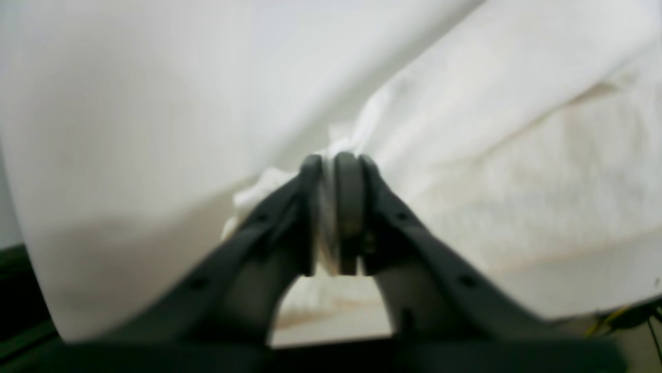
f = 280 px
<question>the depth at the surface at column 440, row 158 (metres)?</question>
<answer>0.155 m</answer>
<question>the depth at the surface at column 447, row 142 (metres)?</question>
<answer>0.152 m</answer>
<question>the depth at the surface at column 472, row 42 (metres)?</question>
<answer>0.141 m</answer>
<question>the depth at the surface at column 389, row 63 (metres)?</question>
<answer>0.168 m</answer>
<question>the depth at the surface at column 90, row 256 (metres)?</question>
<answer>0.275 m</answer>
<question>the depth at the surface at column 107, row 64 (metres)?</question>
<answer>0.233 m</answer>
